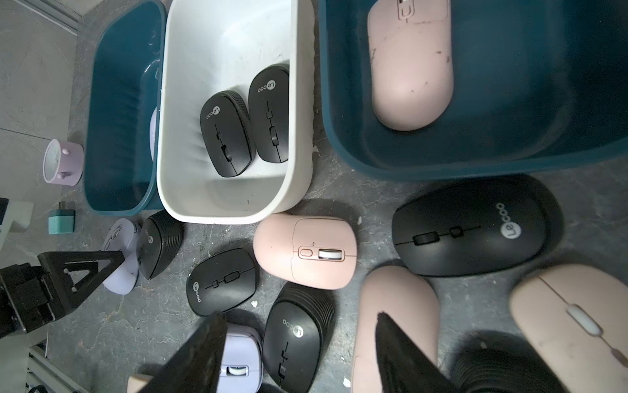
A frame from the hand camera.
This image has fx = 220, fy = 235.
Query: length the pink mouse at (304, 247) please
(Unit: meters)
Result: That's around 0.099 m.
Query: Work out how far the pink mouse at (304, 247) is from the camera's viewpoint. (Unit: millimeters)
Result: Approximately 186 mm.
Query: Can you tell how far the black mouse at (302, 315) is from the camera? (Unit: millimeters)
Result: It's roughly 188 mm from the lens.
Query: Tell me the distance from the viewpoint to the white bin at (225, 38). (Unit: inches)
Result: The white bin at (225, 38) sits about 11.0 in away.
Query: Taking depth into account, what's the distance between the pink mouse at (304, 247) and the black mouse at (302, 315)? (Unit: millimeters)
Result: Best guess: 54 mm.
